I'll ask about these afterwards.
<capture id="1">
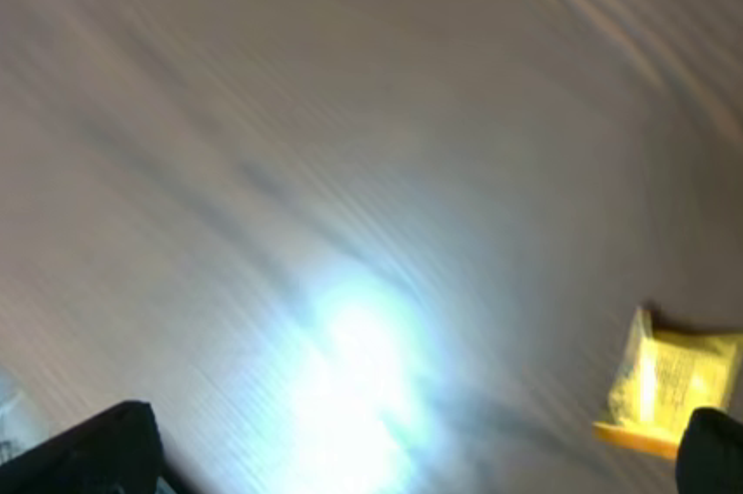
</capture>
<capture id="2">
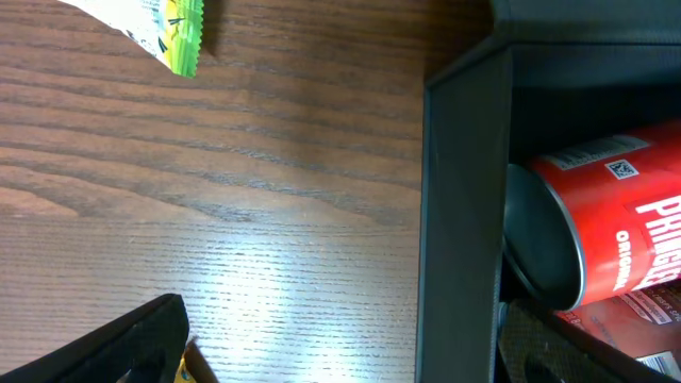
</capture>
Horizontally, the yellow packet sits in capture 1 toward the right.
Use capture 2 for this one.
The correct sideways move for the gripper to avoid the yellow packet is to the right.
